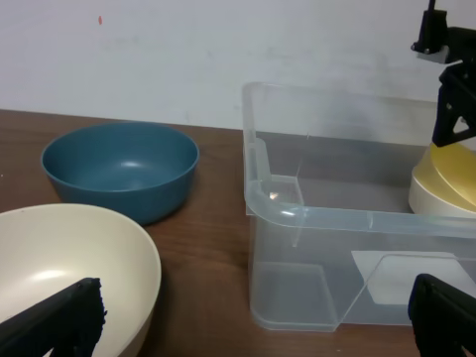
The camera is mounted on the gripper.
Which side of the frame, left or right, is free of the dark blue round bowl at column 119, row 165?
right
Turn this picture through a full turn: is the dark blue round bowl at column 119, row 165 then on the right or left of it?
left
